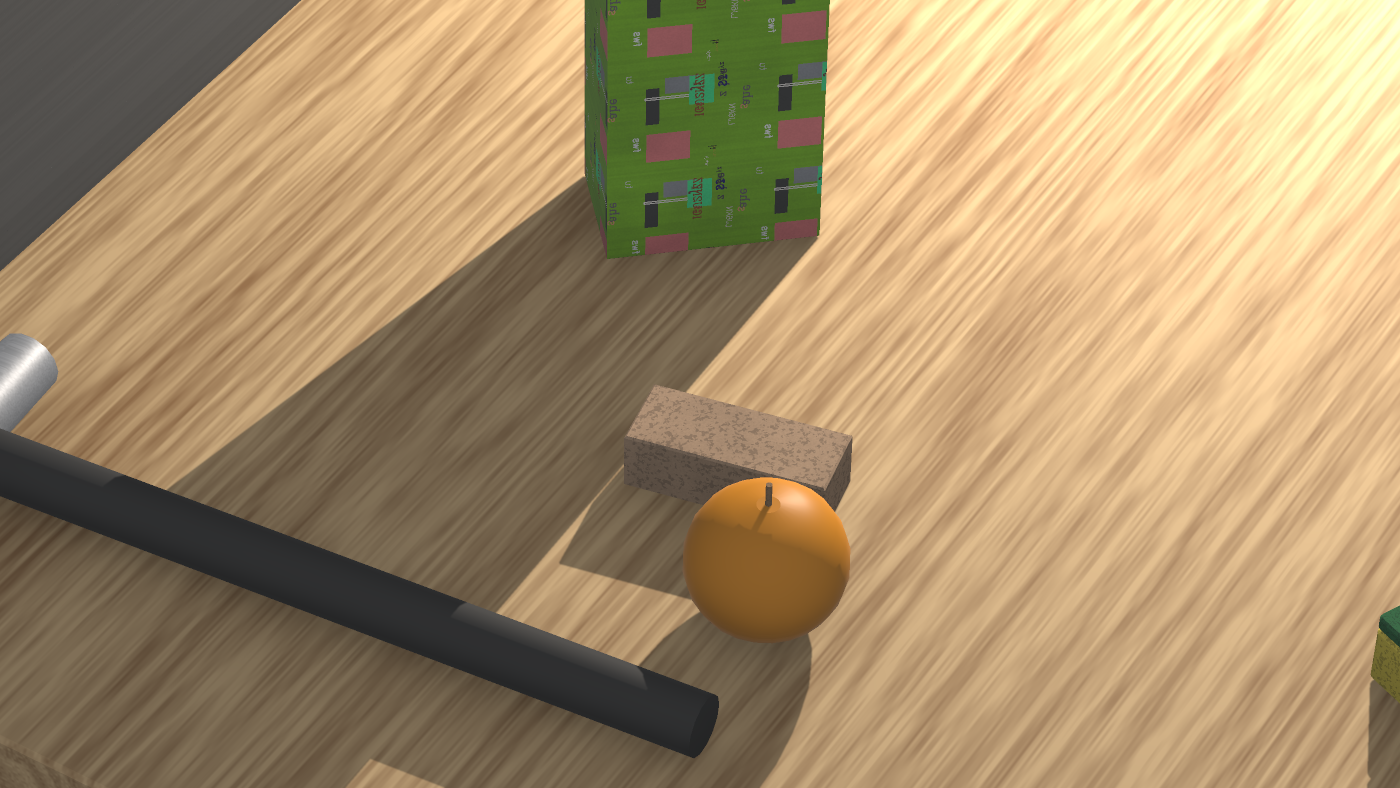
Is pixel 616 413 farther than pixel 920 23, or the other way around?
pixel 920 23

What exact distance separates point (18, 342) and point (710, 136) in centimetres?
28.9

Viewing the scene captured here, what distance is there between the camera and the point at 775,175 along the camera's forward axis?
6.109 ft

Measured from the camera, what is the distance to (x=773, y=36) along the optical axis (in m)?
1.813

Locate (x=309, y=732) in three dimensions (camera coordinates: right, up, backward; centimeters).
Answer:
(-14.4, -12.5, -167.8)

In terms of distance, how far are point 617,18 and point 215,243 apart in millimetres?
208

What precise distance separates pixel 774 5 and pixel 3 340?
33.2cm

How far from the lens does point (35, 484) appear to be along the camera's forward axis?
1.744 meters

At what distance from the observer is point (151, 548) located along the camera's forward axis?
5.682 ft

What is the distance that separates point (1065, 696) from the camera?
1.698 metres

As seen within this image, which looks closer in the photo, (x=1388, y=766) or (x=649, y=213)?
(x=1388, y=766)

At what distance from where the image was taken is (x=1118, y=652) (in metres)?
1.715

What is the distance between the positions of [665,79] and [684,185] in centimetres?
5.7

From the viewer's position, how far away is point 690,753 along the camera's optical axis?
1661 mm

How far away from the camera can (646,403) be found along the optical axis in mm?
1774

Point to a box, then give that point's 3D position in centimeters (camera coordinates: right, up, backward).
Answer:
[728,449], at (1.1, -2.1, -175.6)

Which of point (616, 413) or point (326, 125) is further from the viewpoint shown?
point (326, 125)

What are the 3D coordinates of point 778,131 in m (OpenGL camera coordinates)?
(0.032, 0.107, -1.846)
